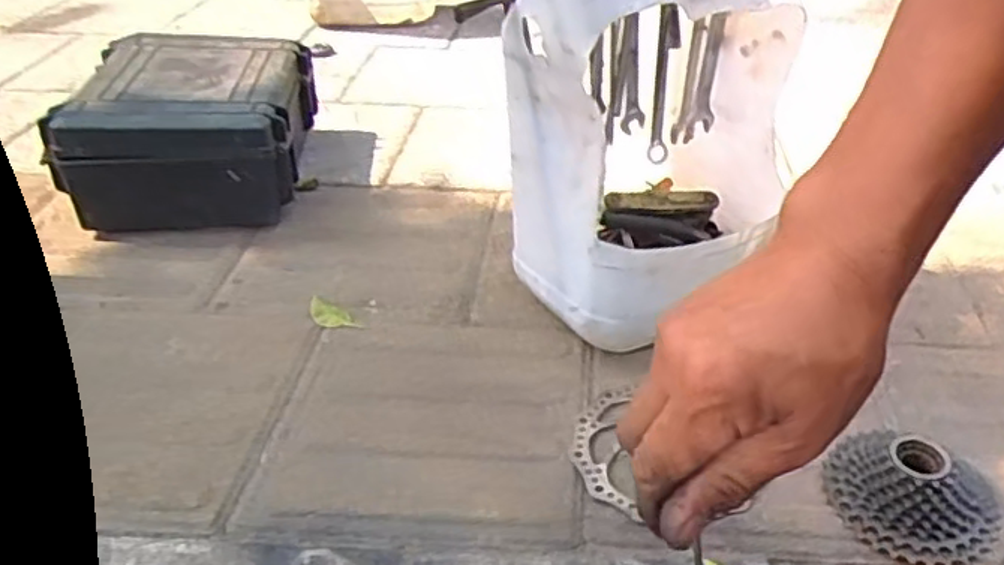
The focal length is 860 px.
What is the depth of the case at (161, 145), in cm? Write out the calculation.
Edge pixels: (38, 122), (315, 122)
Physical span ≈ 30.3 cm
Apparent span = 315 - 38 = 277 px
Depth = focal length · physical span / apparent span = 860 · 30.3 / 277 = 94.1 cm
